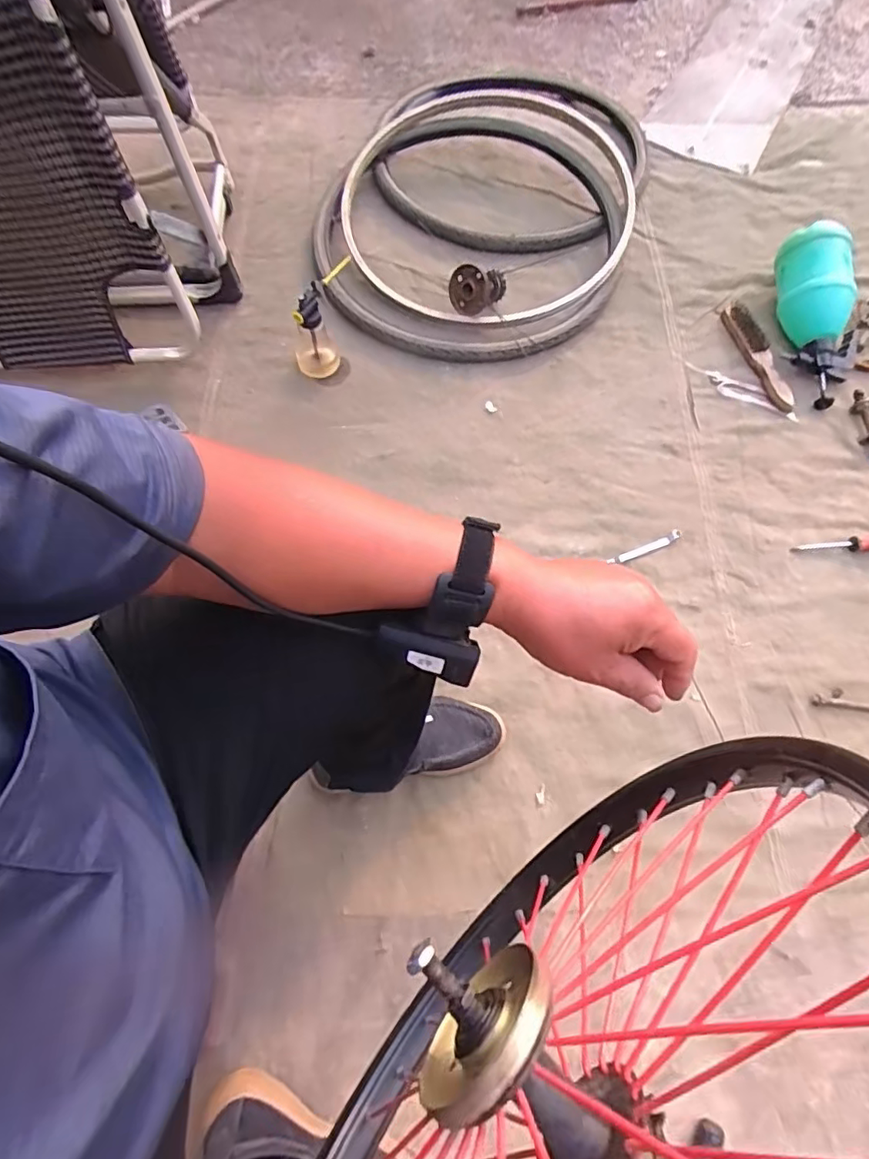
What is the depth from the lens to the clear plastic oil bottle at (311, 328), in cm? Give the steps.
Opposite edges: (302, 293), (331, 378)
True span parallel to the image plane ≈ 16.6 cm
Span in the image = √((331 - 302)² + (378 - 293)²) = 90 px
Focal length ≈ 570 px
Distance = focal length · true span / span in the image = 570 · 16.6 / 90 = 105.1 cm
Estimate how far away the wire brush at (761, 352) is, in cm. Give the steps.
Opposite edges: (728, 304), (793, 411)
True span parallel to the image plane ≈ 24.0 cm
Span in the image = √((793 - 728)² + (411 - 304)²) = 125 px
Distance = focal length · true span / span in the image = 570 · 24.0 / 125 = 109.4 cm
